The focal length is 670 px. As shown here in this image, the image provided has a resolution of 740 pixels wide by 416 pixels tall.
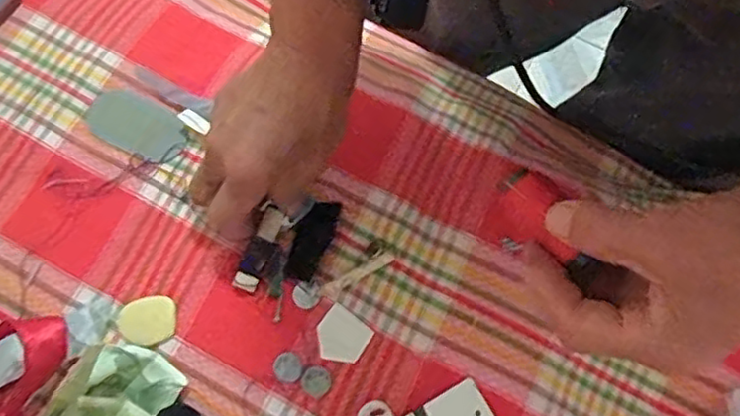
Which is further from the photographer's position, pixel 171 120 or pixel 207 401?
pixel 171 120

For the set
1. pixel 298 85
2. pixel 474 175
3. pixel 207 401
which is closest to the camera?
pixel 298 85

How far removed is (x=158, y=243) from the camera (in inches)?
18.32

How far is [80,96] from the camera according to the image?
1.603 ft

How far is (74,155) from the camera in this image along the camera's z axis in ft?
1.56

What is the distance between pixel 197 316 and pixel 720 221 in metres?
0.32

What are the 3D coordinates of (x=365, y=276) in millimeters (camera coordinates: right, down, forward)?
(-3, 45, 456)

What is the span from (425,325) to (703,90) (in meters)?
0.23

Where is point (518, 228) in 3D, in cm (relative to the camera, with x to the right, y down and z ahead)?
(10.2, 1.3, 46.3)

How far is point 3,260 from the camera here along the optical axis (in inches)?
17.96

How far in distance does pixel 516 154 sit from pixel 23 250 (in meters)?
0.35

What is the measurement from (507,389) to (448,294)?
0.226 ft

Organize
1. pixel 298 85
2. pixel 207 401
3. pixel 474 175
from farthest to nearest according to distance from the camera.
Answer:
pixel 474 175 → pixel 207 401 → pixel 298 85

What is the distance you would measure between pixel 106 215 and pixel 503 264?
0.27 metres

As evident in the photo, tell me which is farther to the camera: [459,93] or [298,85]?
[459,93]

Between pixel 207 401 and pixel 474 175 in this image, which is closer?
pixel 207 401

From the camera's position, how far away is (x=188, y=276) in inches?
18.06

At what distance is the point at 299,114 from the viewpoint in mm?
382

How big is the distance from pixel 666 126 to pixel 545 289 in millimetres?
189

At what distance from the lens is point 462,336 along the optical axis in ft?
1.46

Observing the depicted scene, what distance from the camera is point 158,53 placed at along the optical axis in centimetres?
50.5

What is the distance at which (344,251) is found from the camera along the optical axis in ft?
1.53

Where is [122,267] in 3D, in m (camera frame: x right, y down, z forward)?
(-0.168, 0.040, 0.462)
